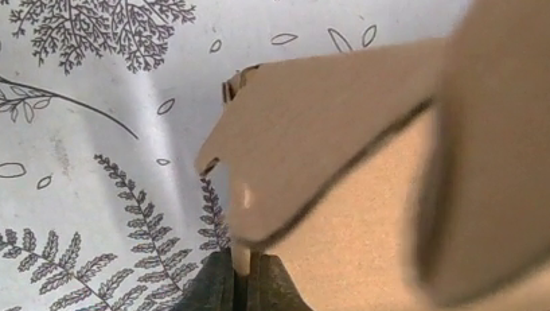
Input: From this vantage point, how far off is the box wall @ 358,229?
Output: 161 millimeters.
Input: What's the distance from my viewpoint to the spot at 38,20?
Output: 147 millimeters.
Input: Tell me the distance from the camera to the spot at 234,127.
Output: 146 millimeters.
Input: Work out how far the spot at 187,202 is from the spot at 342,31.
Output: 66 millimeters.
Input: How far does the spot at 90,66 lie from the point of view of this shot?
Output: 150 millimeters.
Input: Depth of the spot at 148,193 from the viewer?
Output: 155 millimeters.
